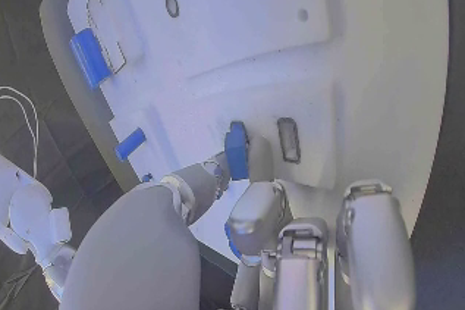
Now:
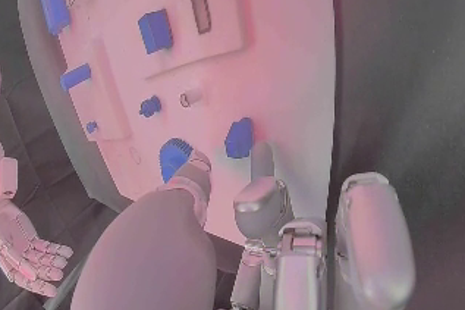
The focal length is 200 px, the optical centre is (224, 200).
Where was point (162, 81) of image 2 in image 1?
hidden
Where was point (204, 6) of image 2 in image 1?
[295, 140]
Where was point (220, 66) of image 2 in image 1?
[303, 186]
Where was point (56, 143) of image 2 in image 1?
[96, 155]
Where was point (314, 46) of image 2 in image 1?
[400, 202]
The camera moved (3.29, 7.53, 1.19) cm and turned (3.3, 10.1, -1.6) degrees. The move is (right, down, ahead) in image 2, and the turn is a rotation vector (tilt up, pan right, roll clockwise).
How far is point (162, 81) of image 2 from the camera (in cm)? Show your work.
Same point in image 1: hidden, so can't triangulate
Estimated depth ≈ 16.4 cm
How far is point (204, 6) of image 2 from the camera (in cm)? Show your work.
Same point in image 1: (295, 140)
Lens distortion: too large to triangulate
Estimated depth ≈ 10.1 cm
